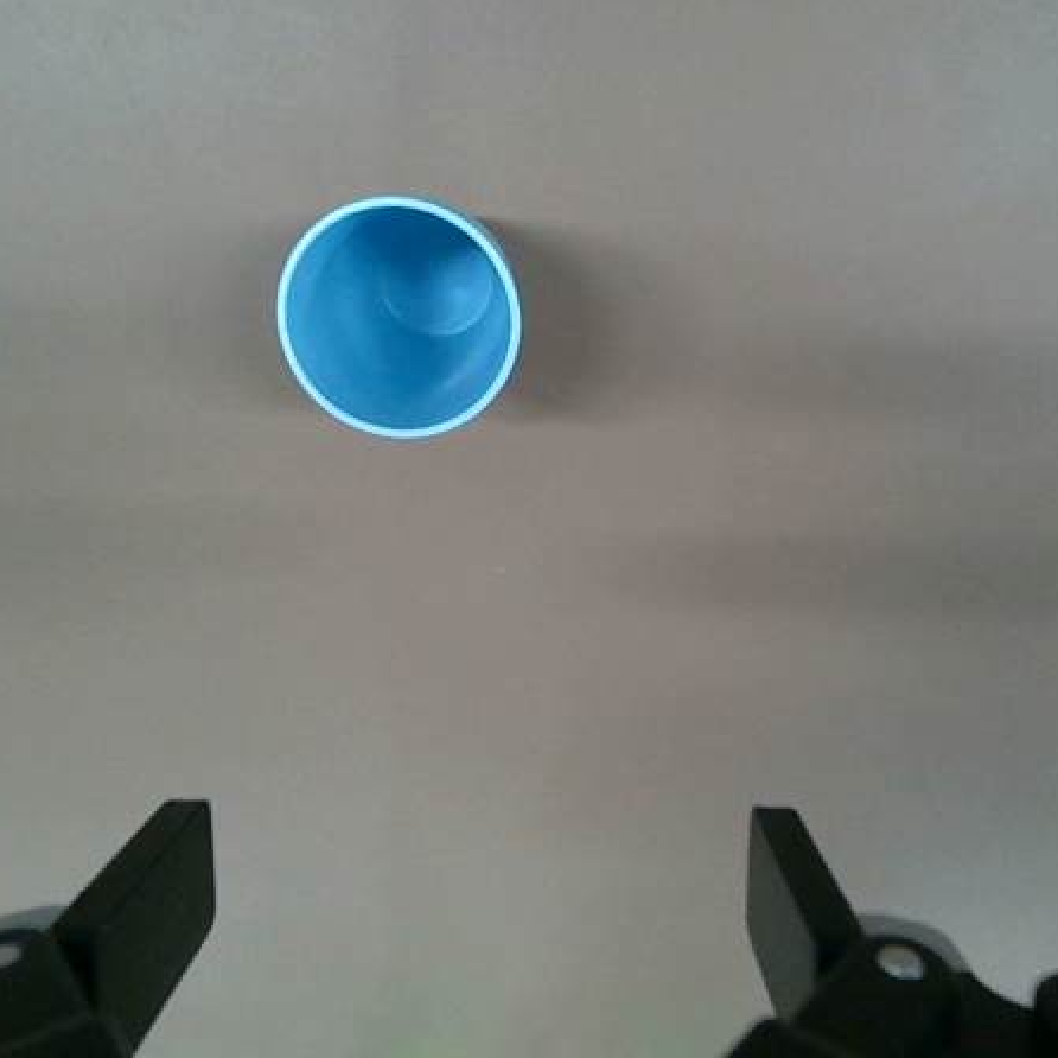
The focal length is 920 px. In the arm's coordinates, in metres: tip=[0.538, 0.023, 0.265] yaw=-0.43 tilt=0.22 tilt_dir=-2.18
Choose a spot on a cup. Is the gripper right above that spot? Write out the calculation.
Cup: pixel (397, 292)
Spot straight below the gripper: (540, 435)
Offset right in the picture ≈ -0.060 m
Offset up in the picture ≈ 0.064 m
Picture right, in the arm's axes = (cos(yaw), sin(yaw)) = (cos(-0.43), sin(-0.43)) = (0.909, -0.417)
Picture up, in the arm's axes = (-sin(yaw), cos(yaw)) = (0.417, 0.909)
Move = offset right · picture right + offset up · picture up = -0.060 · (0.909, -0.417) + 0.064 · (0.417, 0.909) = (-0.028, 0.083) m
Target = tip + move = (0.538, 0.023) + (-0.028, 0.083) = (0.510, 0.106) m
Distance to move = √((-0.028)² + 0.083²) = 0.088 m
Lined up (within 0.02 m)? 0.088 ≥ 0.02, so no
